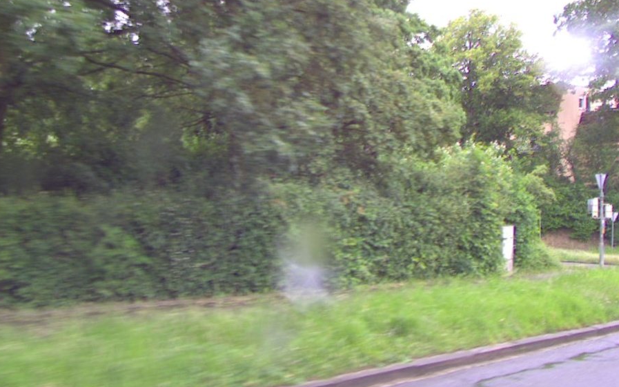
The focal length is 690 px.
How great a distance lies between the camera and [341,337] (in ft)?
24.5

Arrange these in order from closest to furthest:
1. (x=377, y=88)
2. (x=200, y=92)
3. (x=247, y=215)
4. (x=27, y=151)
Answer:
(x=200, y=92), (x=247, y=215), (x=27, y=151), (x=377, y=88)

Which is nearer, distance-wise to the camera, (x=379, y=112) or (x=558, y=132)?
(x=379, y=112)

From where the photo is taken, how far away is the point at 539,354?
907cm

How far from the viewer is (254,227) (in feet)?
41.2

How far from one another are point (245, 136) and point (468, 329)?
3.68 metres

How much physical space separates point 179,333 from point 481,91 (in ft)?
180

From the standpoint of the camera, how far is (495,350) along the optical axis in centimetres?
881

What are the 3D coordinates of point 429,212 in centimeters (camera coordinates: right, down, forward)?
(294, 46, 1772)

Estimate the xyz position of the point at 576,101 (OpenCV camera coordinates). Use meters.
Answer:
(24.79, -8.27, 69.30)

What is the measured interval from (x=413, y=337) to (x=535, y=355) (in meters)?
1.72

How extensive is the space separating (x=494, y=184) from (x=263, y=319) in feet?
47.1

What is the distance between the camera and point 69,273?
32.0 ft

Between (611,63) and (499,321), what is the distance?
5184 centimetres

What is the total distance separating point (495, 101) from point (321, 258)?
4943 centimetres

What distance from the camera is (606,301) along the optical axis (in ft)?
41.5

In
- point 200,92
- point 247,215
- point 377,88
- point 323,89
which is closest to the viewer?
point 200,92

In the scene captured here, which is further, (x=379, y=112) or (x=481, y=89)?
(x=481, y=89)

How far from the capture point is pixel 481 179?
2031 cm

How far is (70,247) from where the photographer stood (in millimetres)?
9731

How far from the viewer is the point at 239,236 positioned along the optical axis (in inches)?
489

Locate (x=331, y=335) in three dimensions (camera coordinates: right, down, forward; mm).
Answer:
(231, 1515, 7592)

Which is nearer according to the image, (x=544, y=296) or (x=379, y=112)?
(x=544, y=296)
